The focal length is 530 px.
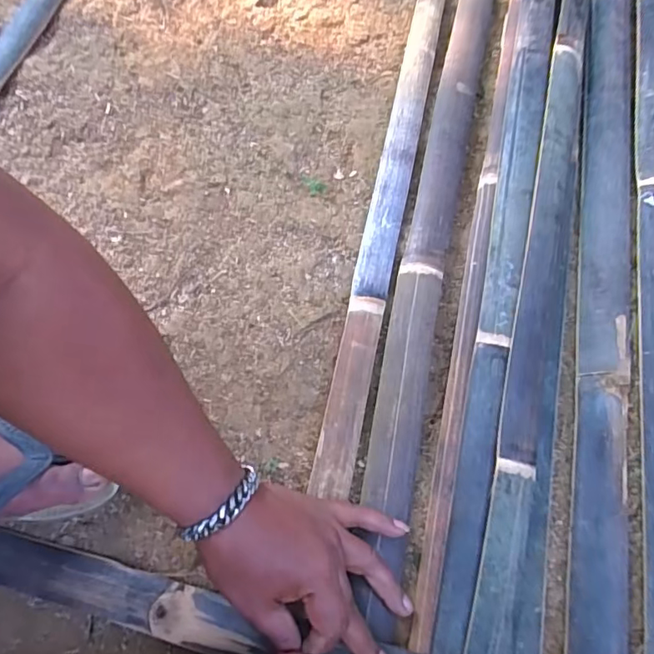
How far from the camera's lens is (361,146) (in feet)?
1.923

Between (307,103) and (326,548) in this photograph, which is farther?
(307,103)

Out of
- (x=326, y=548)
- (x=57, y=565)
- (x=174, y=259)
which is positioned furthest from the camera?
(x=174, y=259)

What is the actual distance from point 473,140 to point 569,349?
0.833 ft

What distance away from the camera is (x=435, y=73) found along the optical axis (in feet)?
2.042

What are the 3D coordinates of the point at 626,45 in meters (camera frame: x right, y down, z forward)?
(0.339, -0.317, 0.613)

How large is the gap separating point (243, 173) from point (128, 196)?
0.401 feet

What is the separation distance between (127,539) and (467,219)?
43.3 cm

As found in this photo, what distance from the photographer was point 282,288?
1.683ft

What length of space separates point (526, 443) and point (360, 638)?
188mm

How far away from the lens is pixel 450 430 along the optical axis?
0.438 metres

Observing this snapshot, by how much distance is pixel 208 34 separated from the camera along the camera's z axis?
0.677m

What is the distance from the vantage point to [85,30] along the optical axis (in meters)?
0.691

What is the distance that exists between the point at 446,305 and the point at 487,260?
5.5 cm

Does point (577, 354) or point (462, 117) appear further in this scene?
point (462, 117)

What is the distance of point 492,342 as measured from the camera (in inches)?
17.41

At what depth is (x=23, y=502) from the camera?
15.62 inches

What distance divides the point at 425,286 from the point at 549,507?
215 millimetres

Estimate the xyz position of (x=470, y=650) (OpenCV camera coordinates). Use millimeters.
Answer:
(98, 221, 350)

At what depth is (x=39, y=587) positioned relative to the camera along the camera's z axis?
39.2 centimetres

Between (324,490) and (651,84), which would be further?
(651,84)

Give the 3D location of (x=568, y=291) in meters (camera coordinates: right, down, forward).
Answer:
(0.226, -0.032, 0.495)

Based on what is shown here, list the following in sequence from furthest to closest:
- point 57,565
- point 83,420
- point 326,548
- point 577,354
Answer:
point 577,354, point 57,565, point 326,548, point 83,420
